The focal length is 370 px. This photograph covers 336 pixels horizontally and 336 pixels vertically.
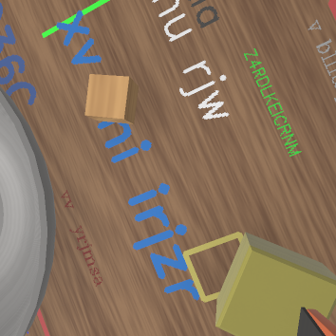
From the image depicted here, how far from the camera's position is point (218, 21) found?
0.196 m

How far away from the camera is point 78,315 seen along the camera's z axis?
20.5cm

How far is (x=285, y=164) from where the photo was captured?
0.626 ft

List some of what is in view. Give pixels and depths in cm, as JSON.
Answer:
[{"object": "block", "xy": [111, 98], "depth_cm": 18.2}]

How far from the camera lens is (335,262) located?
0.187m

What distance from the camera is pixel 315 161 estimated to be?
18.9cm

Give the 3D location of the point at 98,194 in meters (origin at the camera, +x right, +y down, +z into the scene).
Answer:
(-0.039, 0.015, 0.204)

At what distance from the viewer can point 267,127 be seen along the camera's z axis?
19.2 centimetres

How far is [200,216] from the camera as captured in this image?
0.196 metres

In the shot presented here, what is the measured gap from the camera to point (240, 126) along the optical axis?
0.194 m
